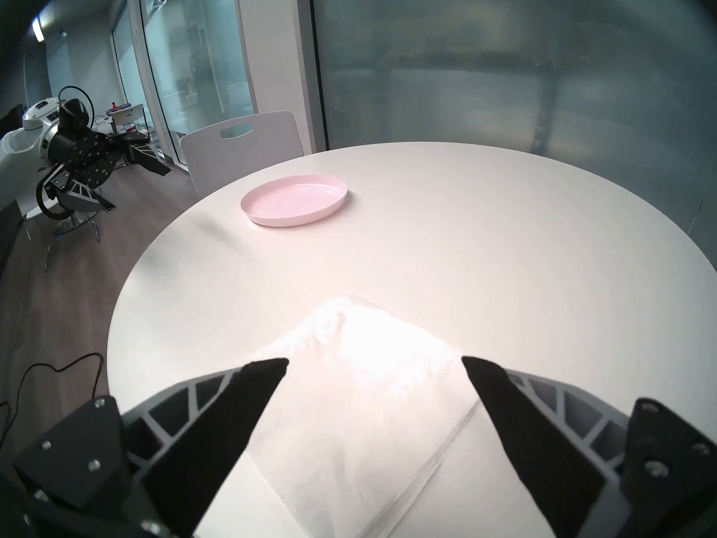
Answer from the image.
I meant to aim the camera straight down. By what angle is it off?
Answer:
53 deg
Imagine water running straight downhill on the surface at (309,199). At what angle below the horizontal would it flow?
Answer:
0 deg
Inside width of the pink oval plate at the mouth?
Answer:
17cm
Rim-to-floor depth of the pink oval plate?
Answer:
2cm
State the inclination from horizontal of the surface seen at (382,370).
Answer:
1 deg
